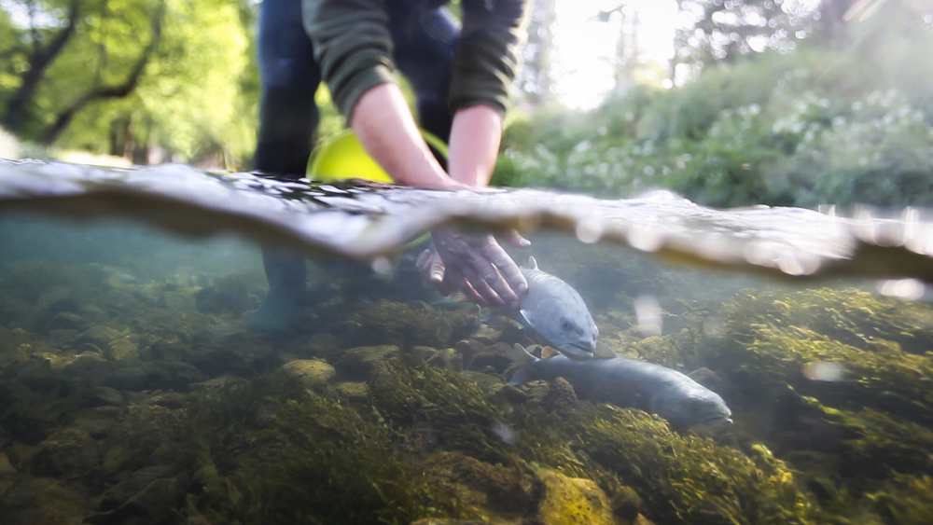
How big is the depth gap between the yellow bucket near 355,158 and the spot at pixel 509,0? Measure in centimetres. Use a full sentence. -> The camera's distance to the yellow bucket near 355,158 is greater than its distance to the spot at pixel 509,0 by 23.3 cm.
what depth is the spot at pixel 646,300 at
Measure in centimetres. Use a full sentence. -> The z-distance from the camera to the spot at pixel 646,300 is 76.5 cm.
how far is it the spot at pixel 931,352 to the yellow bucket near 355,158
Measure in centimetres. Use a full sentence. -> Going straight from the spot at pixel 931,352 to the yellow bucket near 355,158 covers 118.5 cm.
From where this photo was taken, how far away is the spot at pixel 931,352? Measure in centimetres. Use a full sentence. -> The estimated depth of the spot at pixel 931,352 from the camera is 76.3 cm.
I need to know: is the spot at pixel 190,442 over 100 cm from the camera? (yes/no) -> no
